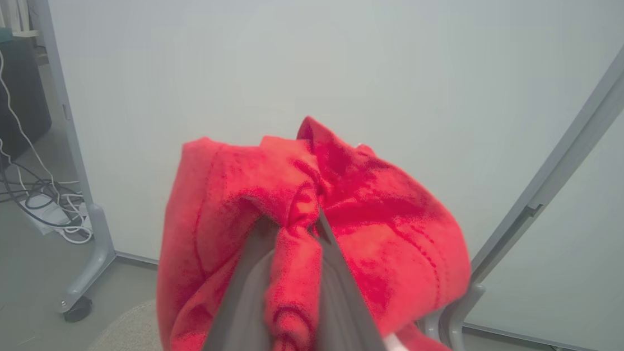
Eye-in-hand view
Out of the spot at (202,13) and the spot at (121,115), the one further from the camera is the spot at (121,115).
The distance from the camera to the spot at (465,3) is 42.3 cm.
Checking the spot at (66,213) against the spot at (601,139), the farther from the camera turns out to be the spot at (66,213).
